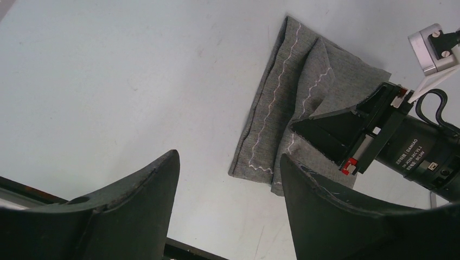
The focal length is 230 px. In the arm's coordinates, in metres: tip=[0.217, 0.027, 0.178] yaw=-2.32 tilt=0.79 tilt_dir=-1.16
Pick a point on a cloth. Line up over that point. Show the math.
Cloth: at (318, 79)
Spot straight below the gripper: (181, 124)
Gap right in the picture ≈ 0.215 m
Gap up in the picture ≈ 0.059 m
Picture right, in the arm's axes = (cos(yaw), sin(yaw)) = (cos(-2.32), sin(-2.32)) = (-0.681, -0.732)
Picture up, in the arm's axes = (-sin(yaw), cos(yaw)) = (0.732, -0.681)
Move = gap right × picture right + gap up × picture up = 0.215 × (-0.681, -0.732) + 0.059 × (0.732, -0.681) = (-0.103, -0.198) m
Target = tip + move = (0.217, 0.027) + (-0.103, -0.198) = (0.114, -0.171) m
Distance to move = √((-0.103)² + (-0.198)²) = 0.223 m
Lined up to begin with (within 0.02 m)? 0.223 ≥ 0.02, so no
